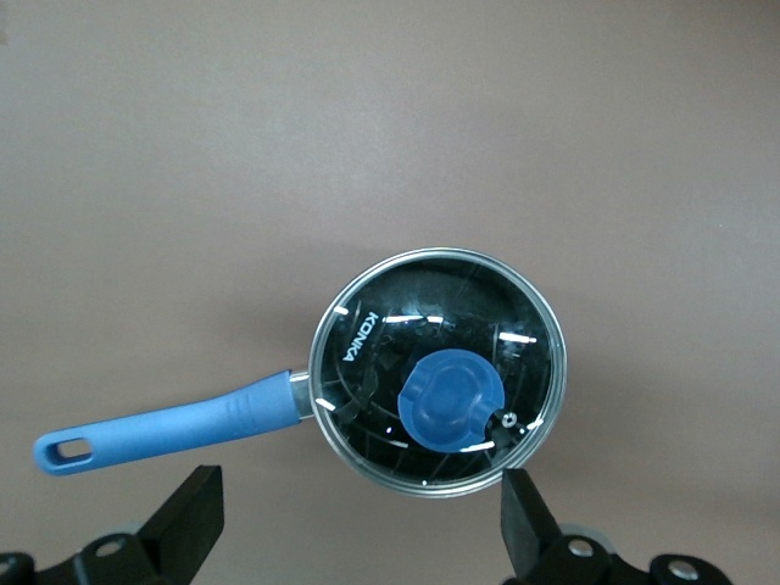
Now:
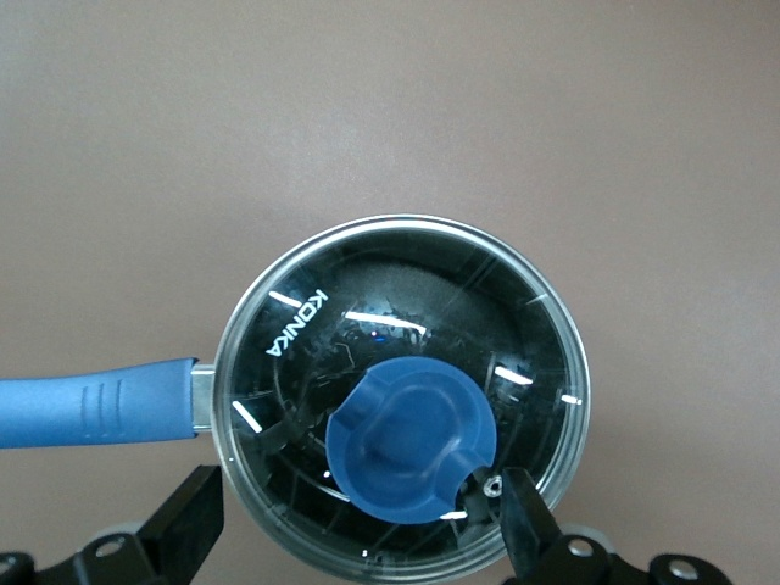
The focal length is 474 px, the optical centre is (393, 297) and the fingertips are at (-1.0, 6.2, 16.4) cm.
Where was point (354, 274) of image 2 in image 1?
[390, 293]
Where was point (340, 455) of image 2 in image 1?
[409, 417]
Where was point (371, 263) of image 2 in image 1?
[401, 285]
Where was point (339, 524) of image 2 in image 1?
[401, 465]
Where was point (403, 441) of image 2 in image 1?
[446, 402]
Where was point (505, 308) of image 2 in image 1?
[499, 290]
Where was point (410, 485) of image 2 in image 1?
[454, 428]
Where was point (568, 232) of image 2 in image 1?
[540, 222]
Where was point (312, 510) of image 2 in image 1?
[382, 457]
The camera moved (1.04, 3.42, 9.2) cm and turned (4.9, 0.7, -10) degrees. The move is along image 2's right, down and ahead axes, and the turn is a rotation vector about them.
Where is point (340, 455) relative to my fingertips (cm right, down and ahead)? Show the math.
Match in image 1: (409, 417)
Lens distortion: small
With the camera's turn undone = (409, 417) rotated by (-4.9, -0.7, 10) degrees = (378, 461)
Parallax in x = 378 - 340 = 38 px
Pixels from centre = 378 - 393 = -15 px
Depth = (focal length * move right - pixels from centre * move ahead) / parallax = (474 * 1.04 - (-15) * 9.2) / 38 = (492.96 - (-138)) / 38 = 630.96 / 38 = 16.6 cm
Right of the camera = (x - centre x) * depth / focal length = (340 - 393) * 16.6 / 474 = -1.9 cm
Down from the camera = (y - centre y) * depth / focal length = (455 - 297) * 16.6 / 474 = 5.5 cm
Offset = (right, down, depth) - fingertips = (-1.9, 5.5, 16.6) - (-1.0, 6.2, 16.4) = (-0.9, -0.7, 0.2) cm
Would the fingertips close on that exact spot? yes
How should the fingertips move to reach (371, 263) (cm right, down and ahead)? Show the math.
Match in image 1: (401, 285)
Lens distortion: small
With the camera's turn undone = (401, 285) rotated by (-4.9, -0.7, 10) degrees = (394, 326)
Parallax in y = 326 - 263 = 63 px
Pixels from centre = 326 - 297 = 29 px
Depth = (focal length * move down - pixels from centre * move ahead) / parallax = (474 * 3.42 - 29 * 9.2) / 63 = (1621.08 - 266.8) / 63 = 1354.28 / 63 = 21.5 cm
Right of the camera = (x - centre x) * depth / focal length = (371 - 393) * 21.5 / 474 = -1.0 cm
Down from the camera = (y - centre y) * depth / focal length = (263 - 297) * 21.5 / 474 = -1.5 cm
Offset = (right, down, depth) - fingertips = (-1.0, -1.5, 21.5) - (-1.0, 6.2, 16.4) = (0.0, -7.7, 5.1) cm
Would the fingertips close on that exact spot? no
